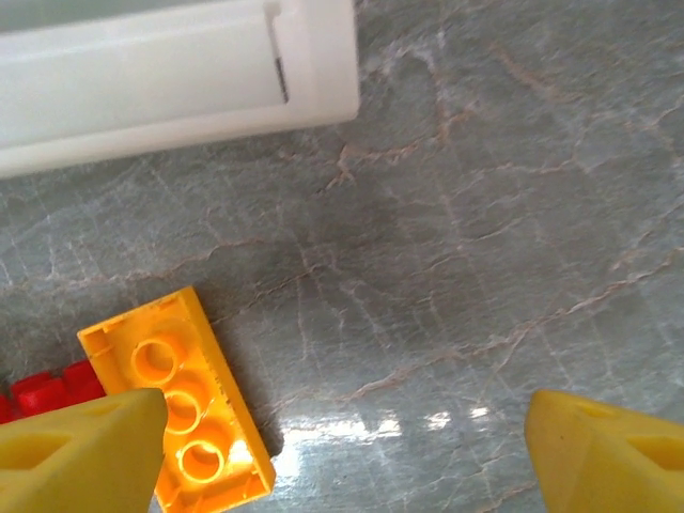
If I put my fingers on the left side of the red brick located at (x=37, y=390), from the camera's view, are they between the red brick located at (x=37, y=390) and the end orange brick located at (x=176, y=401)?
no
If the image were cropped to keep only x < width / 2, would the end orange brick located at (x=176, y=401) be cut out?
no
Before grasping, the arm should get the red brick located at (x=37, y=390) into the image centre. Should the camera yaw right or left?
left
